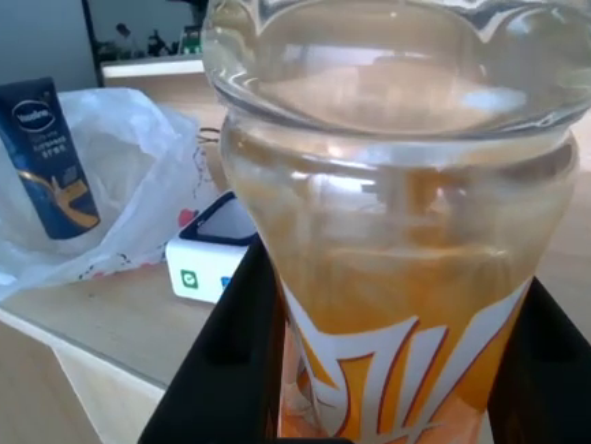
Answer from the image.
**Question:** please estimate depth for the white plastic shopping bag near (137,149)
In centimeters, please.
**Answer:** About 61 centimeters.

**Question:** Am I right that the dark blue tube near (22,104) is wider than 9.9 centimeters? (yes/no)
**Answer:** No.

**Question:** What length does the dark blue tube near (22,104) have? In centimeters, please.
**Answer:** About 17 centimeters.

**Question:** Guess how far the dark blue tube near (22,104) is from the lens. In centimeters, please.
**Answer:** About 48 centimeters.

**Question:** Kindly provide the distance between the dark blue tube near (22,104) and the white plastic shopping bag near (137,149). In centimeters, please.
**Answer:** About 15 centimeters.

